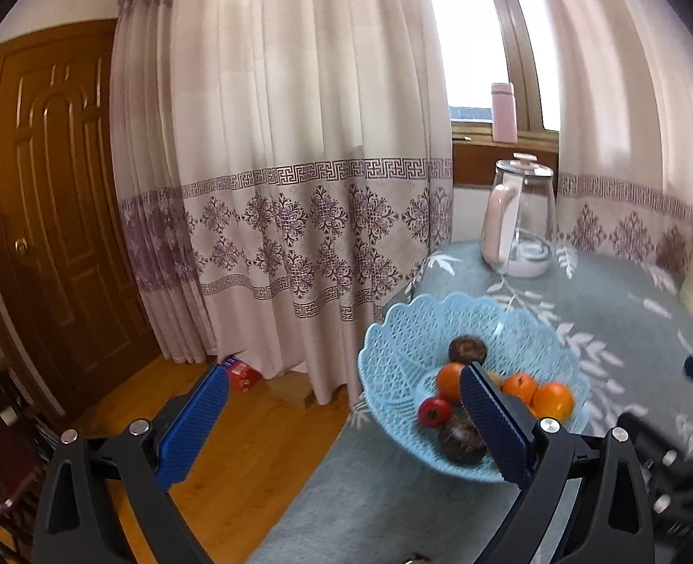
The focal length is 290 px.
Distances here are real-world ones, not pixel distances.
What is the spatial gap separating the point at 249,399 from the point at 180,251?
733mm

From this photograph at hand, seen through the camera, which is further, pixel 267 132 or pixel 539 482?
pixel 267 132

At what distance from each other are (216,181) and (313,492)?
40.92 inches

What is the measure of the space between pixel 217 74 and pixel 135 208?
2.247ft

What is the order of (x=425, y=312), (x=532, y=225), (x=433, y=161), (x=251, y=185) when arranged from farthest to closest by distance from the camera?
1. (x=251, y=185)
2. (x=433, y=161)
3. (x=532, y=225)
4. (x=425, y=312)

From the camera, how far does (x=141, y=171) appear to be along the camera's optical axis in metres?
0.937

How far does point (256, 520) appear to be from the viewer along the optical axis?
2.174 feet

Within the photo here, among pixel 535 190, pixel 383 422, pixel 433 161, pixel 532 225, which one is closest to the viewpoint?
pixel 383 422

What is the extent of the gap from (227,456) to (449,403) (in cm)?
103.2

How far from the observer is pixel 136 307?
51.46 inches

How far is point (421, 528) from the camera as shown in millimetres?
144

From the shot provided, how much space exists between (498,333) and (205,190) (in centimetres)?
105.0

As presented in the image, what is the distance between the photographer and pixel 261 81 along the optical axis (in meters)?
0.649

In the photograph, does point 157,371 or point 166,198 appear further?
point 157,371

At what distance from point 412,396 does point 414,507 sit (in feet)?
0.355

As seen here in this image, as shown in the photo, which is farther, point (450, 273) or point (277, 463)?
point (277, 463)

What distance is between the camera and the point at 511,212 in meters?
0.405

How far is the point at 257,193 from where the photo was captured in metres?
0.877

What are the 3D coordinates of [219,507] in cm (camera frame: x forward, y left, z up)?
(69.3, 43.5, -77.3)

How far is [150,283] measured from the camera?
113.6cm

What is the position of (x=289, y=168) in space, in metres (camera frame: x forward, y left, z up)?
(0.704, 0.147, 0.296)

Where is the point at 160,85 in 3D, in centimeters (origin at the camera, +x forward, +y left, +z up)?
(84.1, 80.9, 86.3)

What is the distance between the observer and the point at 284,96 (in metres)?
0.625
